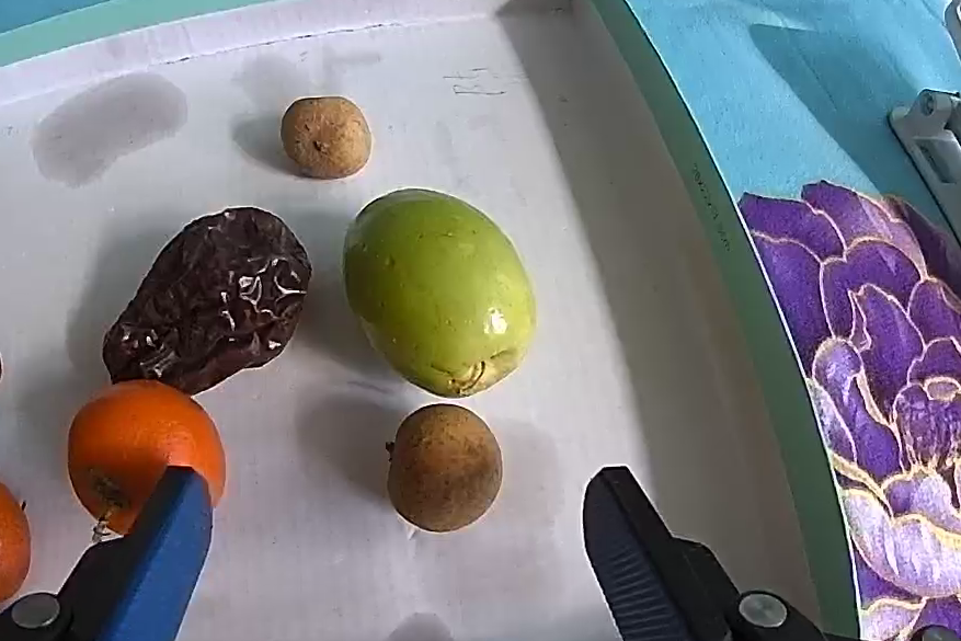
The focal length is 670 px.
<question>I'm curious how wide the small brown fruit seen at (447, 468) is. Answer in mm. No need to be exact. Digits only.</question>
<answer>23</answer>
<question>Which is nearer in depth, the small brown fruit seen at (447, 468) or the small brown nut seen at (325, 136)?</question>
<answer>small brown fruit</answer>
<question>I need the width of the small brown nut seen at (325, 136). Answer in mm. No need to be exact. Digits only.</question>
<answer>25</answer>
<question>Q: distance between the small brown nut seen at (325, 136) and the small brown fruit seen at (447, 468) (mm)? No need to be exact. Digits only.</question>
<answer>97</answer>
